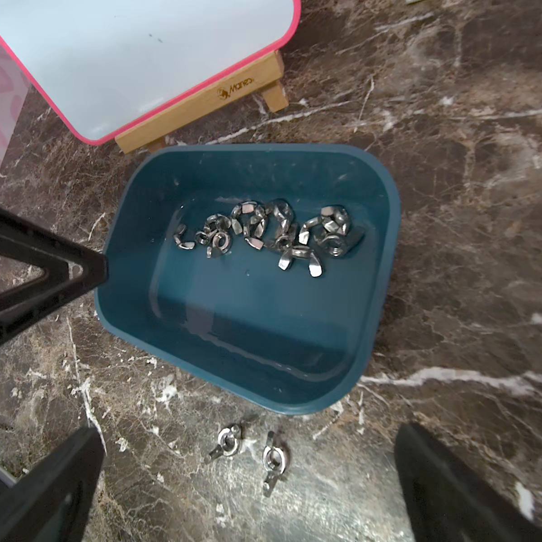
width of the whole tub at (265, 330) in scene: 164 millimeters
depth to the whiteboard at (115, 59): 296 millimeters
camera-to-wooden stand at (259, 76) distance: 269 millimeters
